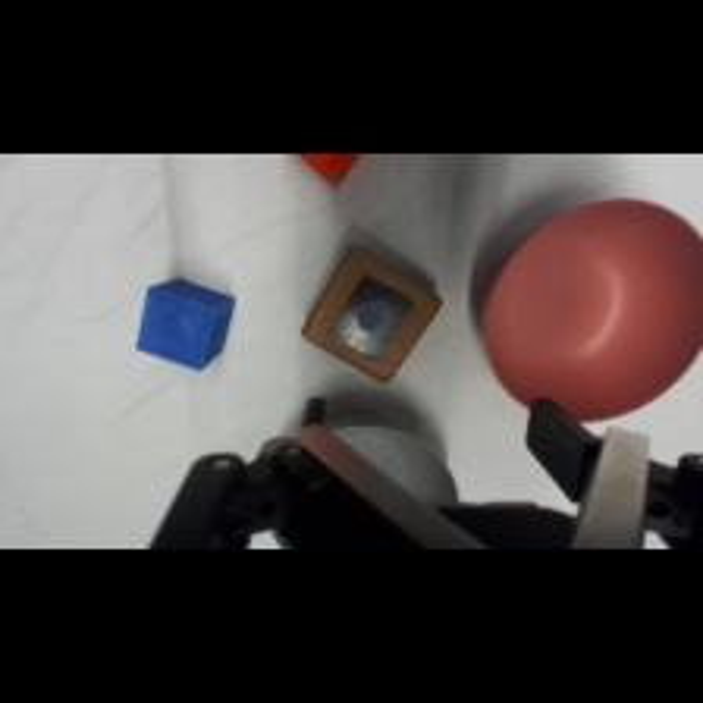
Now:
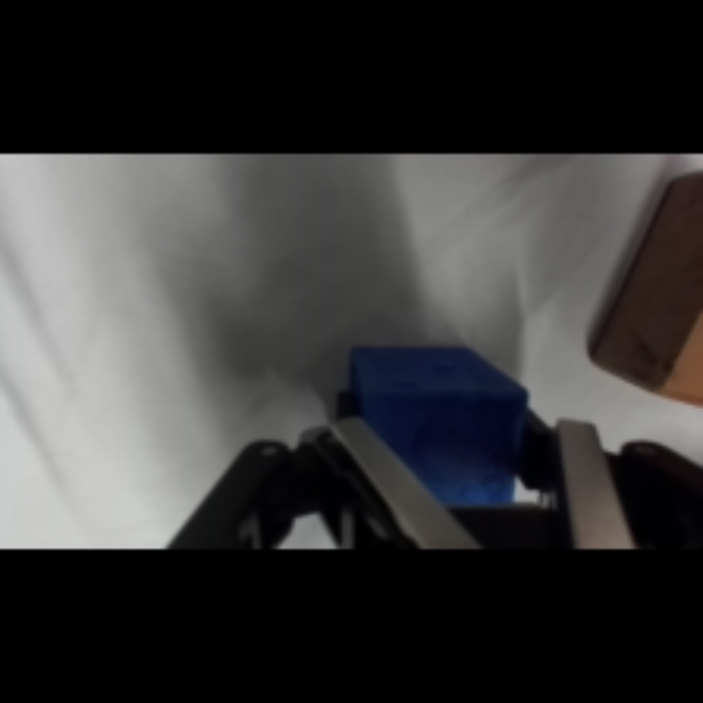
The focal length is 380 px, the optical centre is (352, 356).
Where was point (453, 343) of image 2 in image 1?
[235, 293]
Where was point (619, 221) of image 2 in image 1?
[323, 257]
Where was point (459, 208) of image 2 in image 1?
[245, 229]
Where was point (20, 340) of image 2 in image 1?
[34, 233]
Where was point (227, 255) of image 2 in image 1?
[134, 221]
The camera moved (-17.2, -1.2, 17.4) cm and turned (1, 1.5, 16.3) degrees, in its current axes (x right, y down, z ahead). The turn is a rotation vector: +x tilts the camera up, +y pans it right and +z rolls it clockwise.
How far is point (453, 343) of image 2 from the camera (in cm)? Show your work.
In image 1: (235, 293)
Lens distortion: small
Corrected for the turn = (235, 293) rotated by (-1, -1.5, -16.3) degrees = (212, 336)
Disparity in x = 212 - 453 = -241 px
Pixels from centre = 212 - 352 = -140 px
Depth = (focal length * move right - pixels from centre * move ahead) / disparity = (380 * (-17.2) - (-140) * 17.4) / (-241) = (-6536 - (-2436)) / (-241) = -4100 / (-241) = 17.0 cm
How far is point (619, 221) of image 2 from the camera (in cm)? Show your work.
In image 1: (323, 257)
Lens distortion: small
Corrected for the turn = (323, 257) rotated by (-1, -1.5, -16.3) degrees = (288, 277)
Disparity in x = 288 - 619 = -331 px
Pixels from centre = 288 - 352 = -64 px
Depth = (focal length * move right - pixels from centre * move ahead) / disparity = (380 * (-17.2) - (-64) * 17.4) / (-331) = (-6536 - (-1113.6)) / (-331) = -5422.4 / (-331) = 16.4 cm
